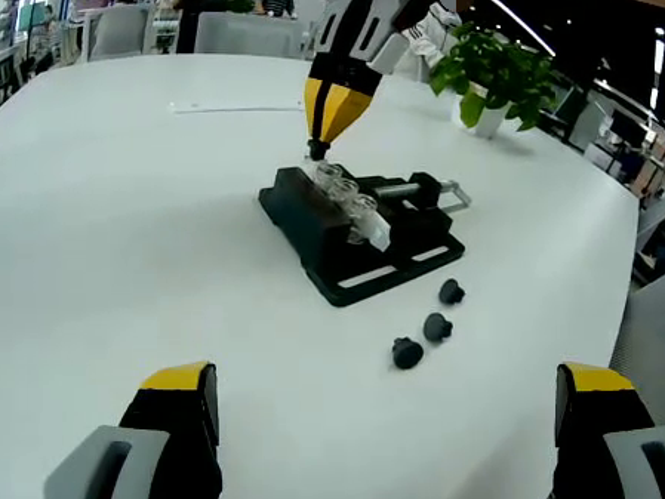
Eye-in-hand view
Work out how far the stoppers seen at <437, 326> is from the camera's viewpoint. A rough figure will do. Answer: Roughly 19 centimetres
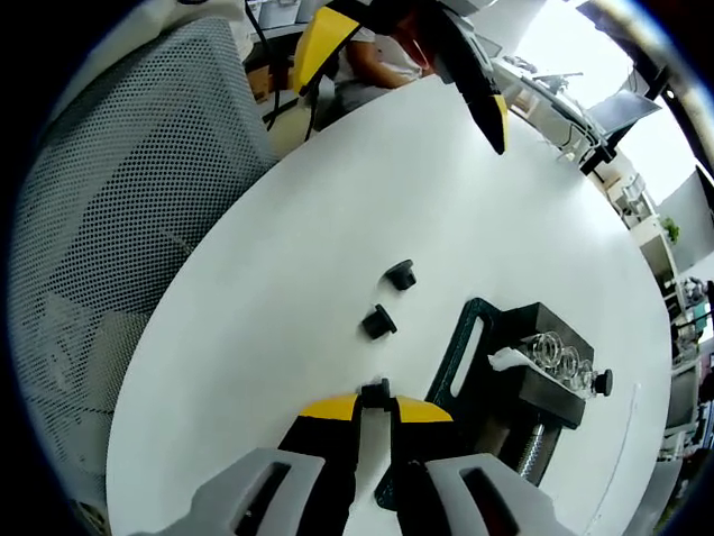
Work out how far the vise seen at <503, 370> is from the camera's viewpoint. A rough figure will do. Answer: Roughly 11 centimetres
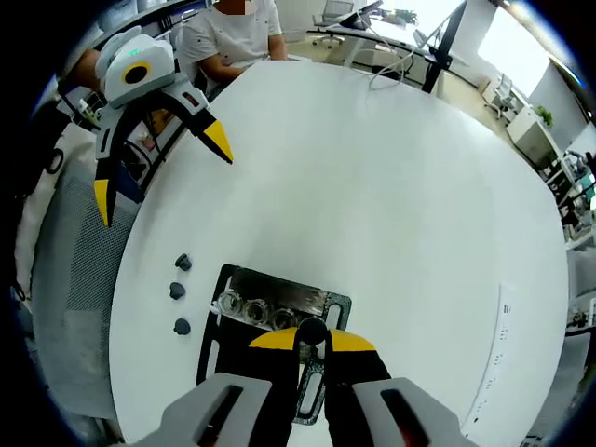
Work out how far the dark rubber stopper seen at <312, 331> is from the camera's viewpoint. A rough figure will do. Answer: Roughly 12 centimetres
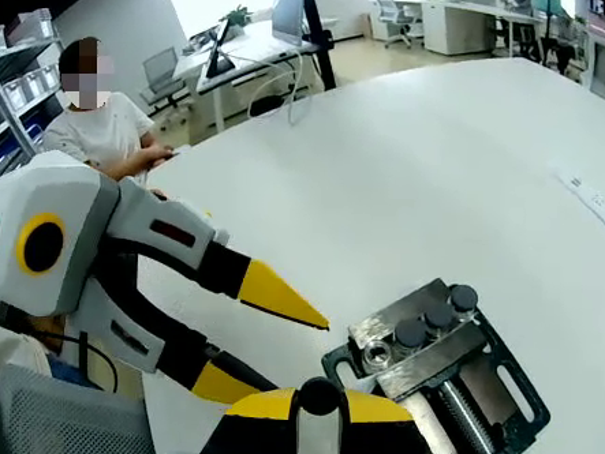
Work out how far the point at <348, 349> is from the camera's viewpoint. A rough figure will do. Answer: Roughly 21 centimetres
